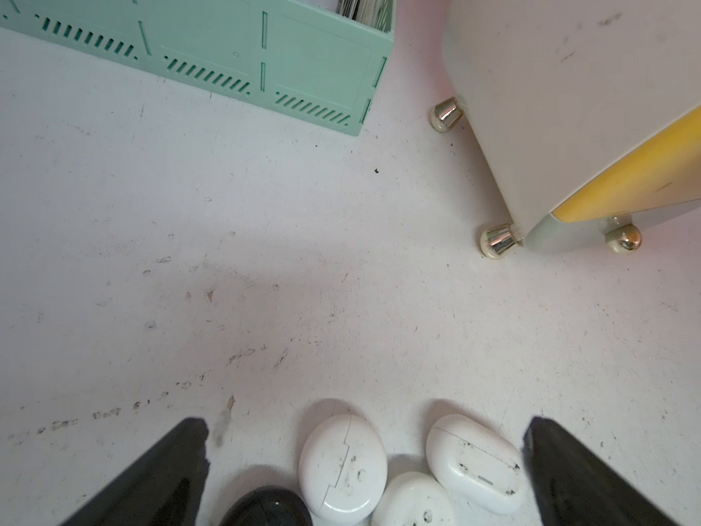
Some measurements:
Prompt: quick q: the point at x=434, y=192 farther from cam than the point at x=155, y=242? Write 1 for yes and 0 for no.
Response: 1

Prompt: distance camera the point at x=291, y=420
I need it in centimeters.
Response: 20.6 cm

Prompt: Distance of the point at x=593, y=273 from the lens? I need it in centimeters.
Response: 30.9 cm

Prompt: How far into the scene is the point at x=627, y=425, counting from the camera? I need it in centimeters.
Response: 26.2 cm

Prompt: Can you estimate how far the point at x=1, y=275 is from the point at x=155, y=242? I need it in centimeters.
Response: 7.4 cm

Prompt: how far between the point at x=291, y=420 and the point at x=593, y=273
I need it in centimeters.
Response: 29.4 cm

